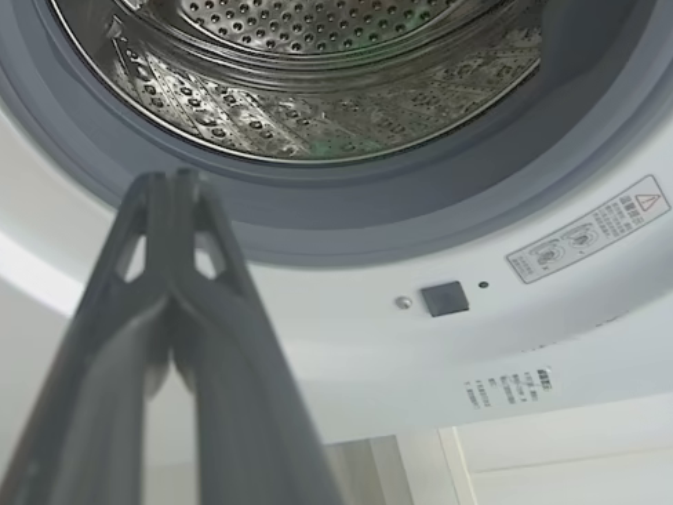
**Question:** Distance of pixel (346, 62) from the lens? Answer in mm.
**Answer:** About 764 mm

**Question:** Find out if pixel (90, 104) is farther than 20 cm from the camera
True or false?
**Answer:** True

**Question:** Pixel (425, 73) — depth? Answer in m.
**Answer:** About 0.739 m

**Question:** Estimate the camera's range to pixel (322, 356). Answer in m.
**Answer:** About 0.450 m

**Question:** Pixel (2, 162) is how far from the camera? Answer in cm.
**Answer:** About 35.8 cm

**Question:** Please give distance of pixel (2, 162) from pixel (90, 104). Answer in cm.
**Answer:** About 6.1 cm

